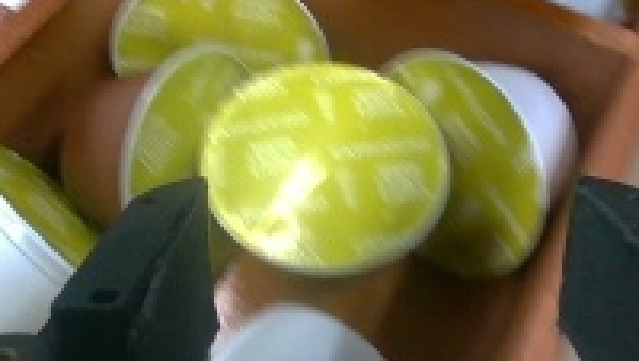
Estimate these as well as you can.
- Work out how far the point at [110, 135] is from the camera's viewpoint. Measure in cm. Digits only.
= 14.7
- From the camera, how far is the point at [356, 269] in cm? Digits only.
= 13.7
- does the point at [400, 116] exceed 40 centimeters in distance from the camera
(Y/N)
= N.
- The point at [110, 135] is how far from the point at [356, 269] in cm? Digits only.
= 5.9
